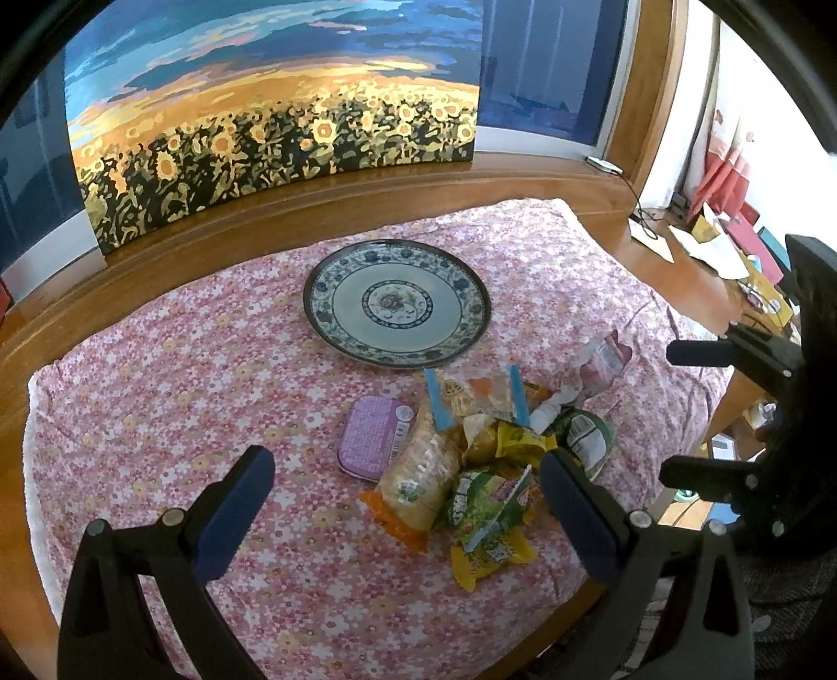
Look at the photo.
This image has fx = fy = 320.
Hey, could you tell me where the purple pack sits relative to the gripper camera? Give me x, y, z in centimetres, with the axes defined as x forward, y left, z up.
(20.7, 1.8, -4.9)
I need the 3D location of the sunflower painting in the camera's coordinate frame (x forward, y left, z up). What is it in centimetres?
(21.8, 16.9, 23.6)
